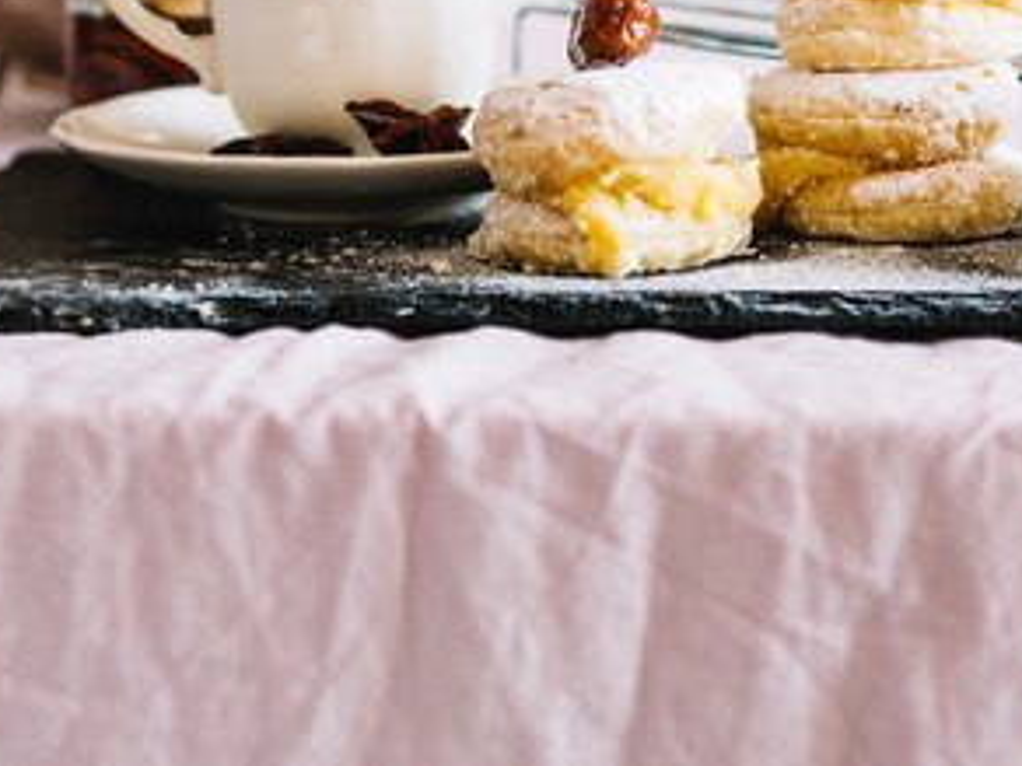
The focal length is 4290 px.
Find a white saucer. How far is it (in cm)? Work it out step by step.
Pixel: (260, 183)
Endpoints: (54, 124), (474, 204)
Apparent span = √((474 − 54)² + (204 − 124)²) = 428 px
Actual span ≈ 11.5 cm
Distance = focal length × actual span / apparent span = 4290 × 11.5 / 428 = 115.3 cm
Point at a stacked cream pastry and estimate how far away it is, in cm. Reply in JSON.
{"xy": [904, 40], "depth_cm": 112.0}
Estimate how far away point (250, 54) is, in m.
1.19
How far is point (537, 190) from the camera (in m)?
1.09
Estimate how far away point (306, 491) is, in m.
0.99
